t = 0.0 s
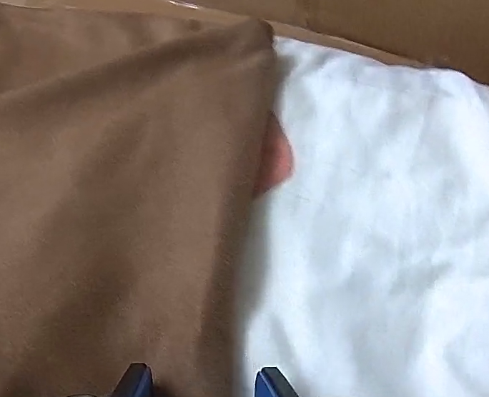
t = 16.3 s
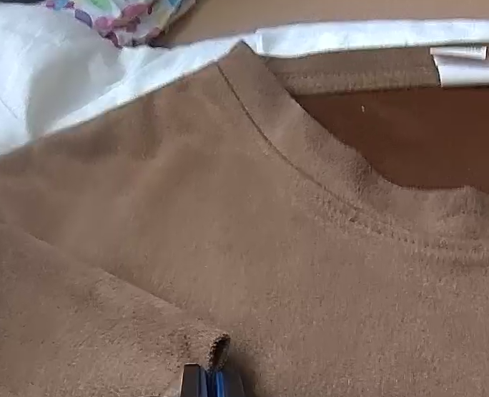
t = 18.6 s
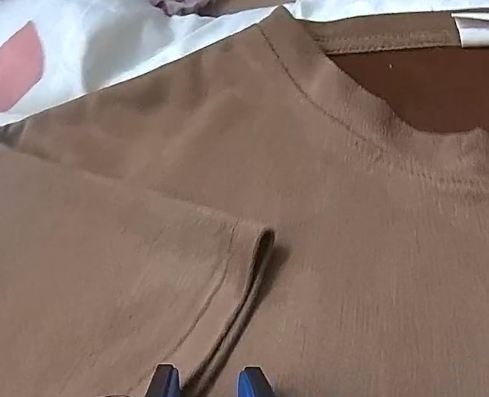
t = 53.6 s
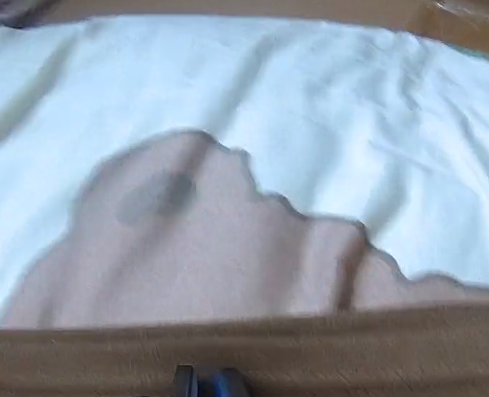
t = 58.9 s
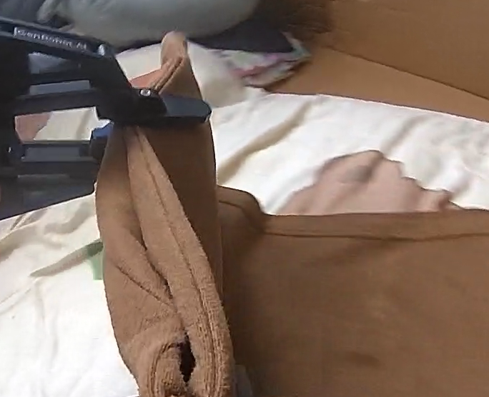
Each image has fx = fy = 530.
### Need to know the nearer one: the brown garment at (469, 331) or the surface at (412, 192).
brown garment at (469, 331)

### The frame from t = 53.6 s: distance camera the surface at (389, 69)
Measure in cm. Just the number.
25.3

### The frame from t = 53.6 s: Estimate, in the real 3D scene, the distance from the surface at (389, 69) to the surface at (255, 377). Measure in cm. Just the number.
17.5

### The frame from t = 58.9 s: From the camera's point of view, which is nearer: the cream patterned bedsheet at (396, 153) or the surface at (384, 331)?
surface at (384, 331)

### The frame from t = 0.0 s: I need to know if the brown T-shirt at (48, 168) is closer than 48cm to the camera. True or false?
true

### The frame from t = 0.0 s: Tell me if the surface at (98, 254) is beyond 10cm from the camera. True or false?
true

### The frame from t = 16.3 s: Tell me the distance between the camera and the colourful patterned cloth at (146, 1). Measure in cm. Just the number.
36.5

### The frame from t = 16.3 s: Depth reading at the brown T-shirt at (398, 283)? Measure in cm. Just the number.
16.6

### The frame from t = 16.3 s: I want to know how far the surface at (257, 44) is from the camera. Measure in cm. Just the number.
27.4

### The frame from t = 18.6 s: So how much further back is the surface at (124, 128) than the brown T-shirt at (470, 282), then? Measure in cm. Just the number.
11.6

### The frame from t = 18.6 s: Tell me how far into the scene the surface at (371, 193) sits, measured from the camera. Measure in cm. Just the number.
19.7

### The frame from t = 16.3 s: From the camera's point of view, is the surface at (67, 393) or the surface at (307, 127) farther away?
surface at (307, 127)

